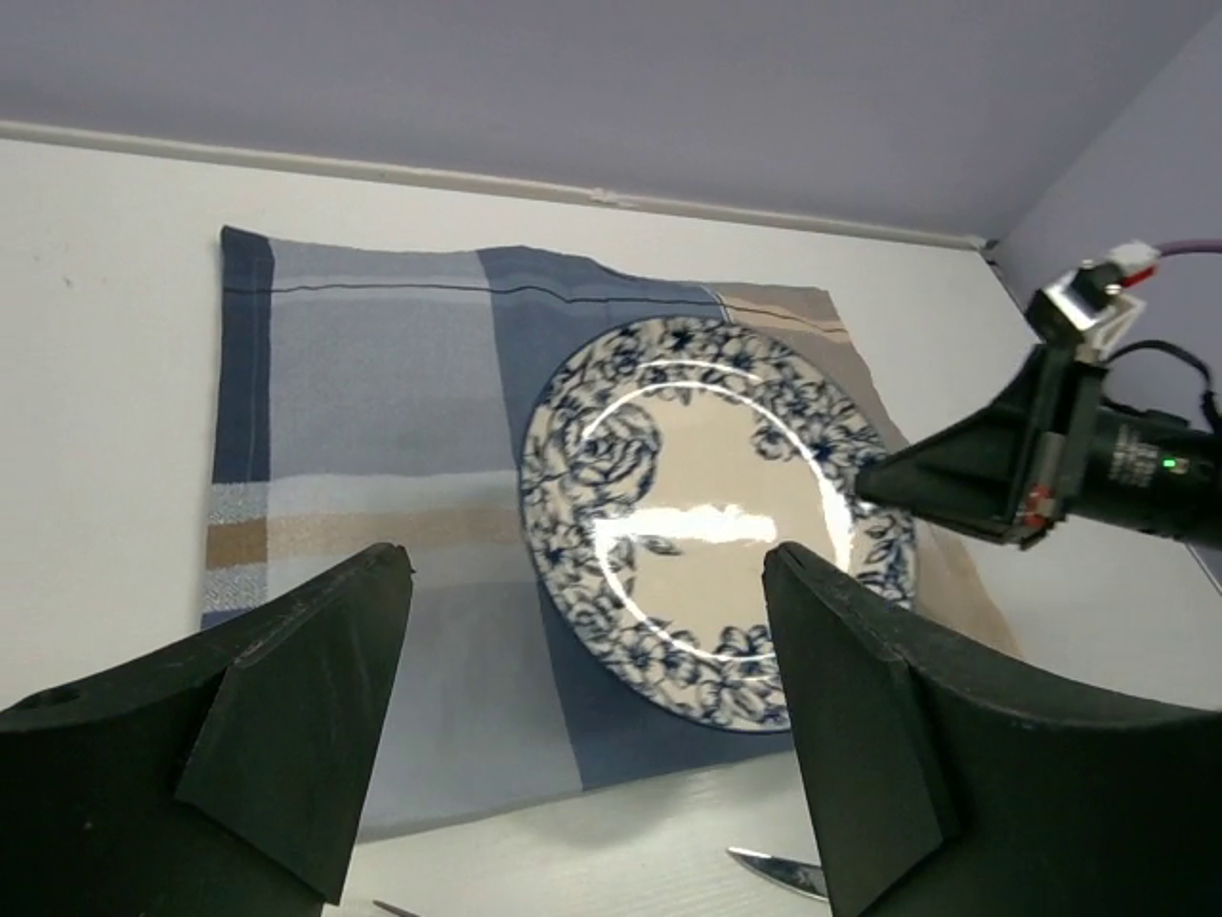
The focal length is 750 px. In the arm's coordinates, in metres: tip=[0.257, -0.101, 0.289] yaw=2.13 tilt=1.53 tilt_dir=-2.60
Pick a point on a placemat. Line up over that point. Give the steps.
Placemat: at (384, 373)
Spot straight below the gripper: (425, 830)
Gap right in the image ≈ -0.068 m
Gap up in the image ≈ 0.277 m
Image right, in the arm's axes = (cos(yaw), sin(yaw)) = (cos(2.13), sin(2.13)) = (-0.531, 0.848)
Image up, in the arm's axes = (-sin(yaw), cos(yaw)) = (-0.848, -0.531)
Move = gap right × image right + gap up × image up = -0.068 × (-0.531, 0.848) + 0.277 × (-0.848, -0.531) = (-0.199, -0.205) m
Goal = tip + move = (0.257, -0.101) + (-0.199, -0.205) = (0.058, -0.306) m
Distance to move = √((-0.199)² + (-0.205)²) = 0.286 m
Already lined up (within 0.02 m)? 0.286 ≥ 0.02, so no
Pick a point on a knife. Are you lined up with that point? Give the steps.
Knife: at (799, 877)
Spot straight below the gripper: (425, 830)
Gap right in the image ≈ 0.207 m
Gap up in the image ≈ -0.013 m
Image right, in the arm's axes = (cos(yaw), sin(yaw)) = (cos(2.13), sin(2.13)) = (-0.531, 0.848)
Image up, in the arm's axes = (-sin(yaw), cos(yaw)) = (-0.848, -0.531)
Move = gap right × image right + gap up × image up = 0.207 × (-0.531, 0.848) + (-0.013) × (-0.848, -0.531) = (-0.099, 0.182) m
Goal = tip + move = (0.257, -0.101) + (-0.099, 0.182) = (0.158, 0.081) m
Distance to move = √((-0.099)² + 0.182²) = 0.207 m
Lined up (within 0.02 m)? 0.207 ≥ 0.02, so no
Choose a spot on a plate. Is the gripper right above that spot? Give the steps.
Plate: at (690, 447)
Spot straight below the gripper: (425, 830)
Gap right in the image ≈ 0.094 m
Gap up in the image ≈ 0.157 m
Image right, in the arm's axes = (cos(yaw), sin(yaw)) = (cos(2.13), sin(2.13)) = (-0.531, 0.848)
Image up, in the arm's axes = (-sin(yaw), cos(yaw)) = (-0.848, -0.531)
Move = gap right × image right + gap up × image up = 0.094 × (-0.531, 0.848) + 0.157 × (-0.848, -0.531) = (-0.183, -0.004) m
Goal = tip + move = (0.257, -0.101) + (-0.183, -0.004) = (0.074, -0.105) m
Distance to move = √((-0.183)² + (-0.004)²) = 0.183 m
Lined up (within 0.02 m)? 0.183 ≥ 0.02, so no
